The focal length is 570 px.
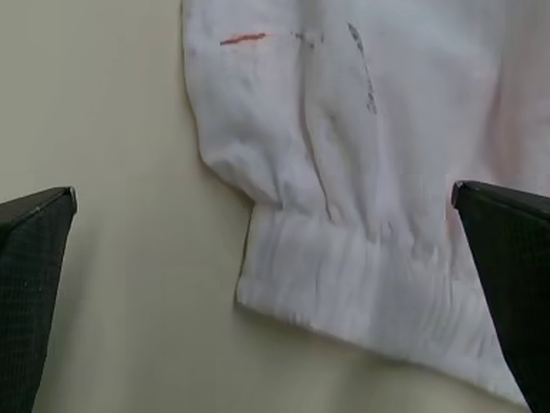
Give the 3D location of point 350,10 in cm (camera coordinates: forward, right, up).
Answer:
(13.1, 1.8, 4.6)

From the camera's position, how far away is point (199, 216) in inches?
5.02

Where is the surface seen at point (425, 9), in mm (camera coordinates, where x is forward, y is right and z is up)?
(137, 36, 48)

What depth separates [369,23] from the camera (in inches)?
5.18

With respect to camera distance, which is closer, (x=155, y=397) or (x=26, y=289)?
(x=26, y=289)

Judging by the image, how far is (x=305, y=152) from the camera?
0.12m

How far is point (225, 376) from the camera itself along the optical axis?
0.12 m

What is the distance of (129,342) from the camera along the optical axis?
0.12 m

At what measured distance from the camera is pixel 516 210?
0.285 ft

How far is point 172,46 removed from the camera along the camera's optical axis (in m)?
0.13

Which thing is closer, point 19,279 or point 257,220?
point 19,279

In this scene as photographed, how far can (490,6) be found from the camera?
0.14m

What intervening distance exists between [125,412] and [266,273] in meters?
0.04

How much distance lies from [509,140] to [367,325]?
54mm

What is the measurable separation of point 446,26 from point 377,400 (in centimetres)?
8.8

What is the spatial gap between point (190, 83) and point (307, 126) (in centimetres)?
2.9

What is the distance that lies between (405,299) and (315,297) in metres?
0.02

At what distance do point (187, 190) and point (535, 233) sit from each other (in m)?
0.07

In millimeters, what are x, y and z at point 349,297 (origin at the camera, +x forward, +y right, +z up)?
(123, 15, -19)

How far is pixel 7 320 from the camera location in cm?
6.9

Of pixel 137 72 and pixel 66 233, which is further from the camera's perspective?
pixel 137 72
